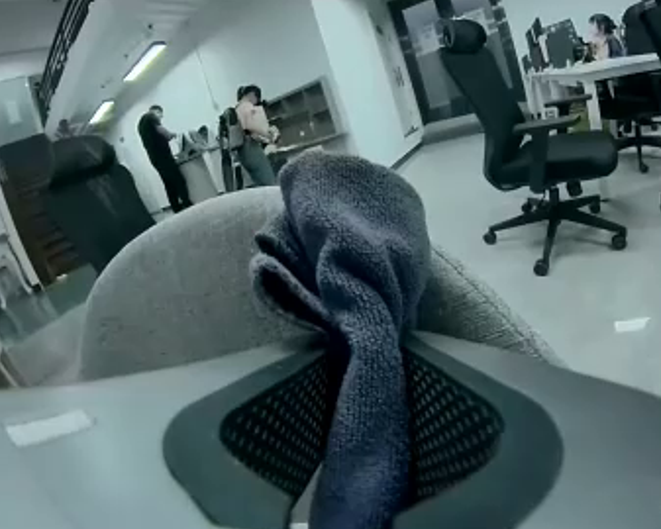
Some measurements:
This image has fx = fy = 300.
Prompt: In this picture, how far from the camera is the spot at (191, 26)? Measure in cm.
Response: around 282.5 centimetres

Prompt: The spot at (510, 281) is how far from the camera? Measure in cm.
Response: around 106.1 centimetres

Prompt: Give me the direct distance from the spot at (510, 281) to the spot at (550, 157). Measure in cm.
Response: around 50.7 centimetres

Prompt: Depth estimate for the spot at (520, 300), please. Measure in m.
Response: around 0.957 metres

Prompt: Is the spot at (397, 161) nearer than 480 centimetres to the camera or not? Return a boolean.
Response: true

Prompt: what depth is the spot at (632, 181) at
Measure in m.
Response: around 1.147 metres

